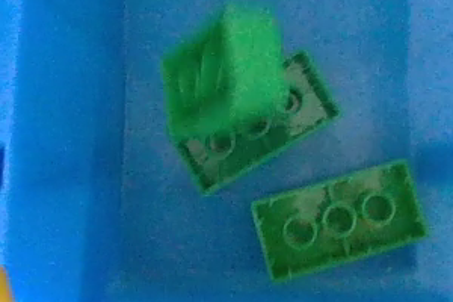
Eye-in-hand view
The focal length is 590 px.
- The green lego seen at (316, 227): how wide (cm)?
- around 3.1 cm
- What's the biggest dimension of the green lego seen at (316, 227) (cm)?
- around 6.4 cm
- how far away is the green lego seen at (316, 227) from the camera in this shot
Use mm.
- around 229 mm
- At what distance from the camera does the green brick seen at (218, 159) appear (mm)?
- around 239 mm
